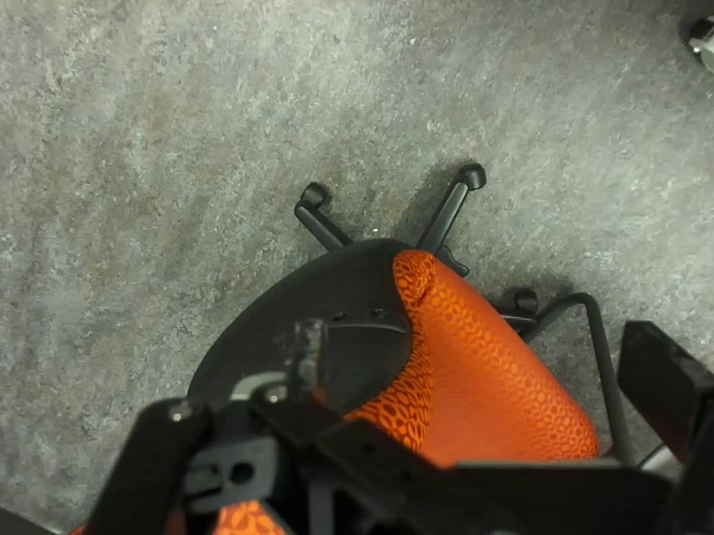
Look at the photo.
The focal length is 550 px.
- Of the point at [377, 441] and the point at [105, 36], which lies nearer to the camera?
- the point at [377, 441]
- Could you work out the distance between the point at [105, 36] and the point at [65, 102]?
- about 18.1 cm
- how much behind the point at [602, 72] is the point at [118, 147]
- about 21.6 cm
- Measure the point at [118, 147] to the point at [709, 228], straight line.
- about 127.4 cm
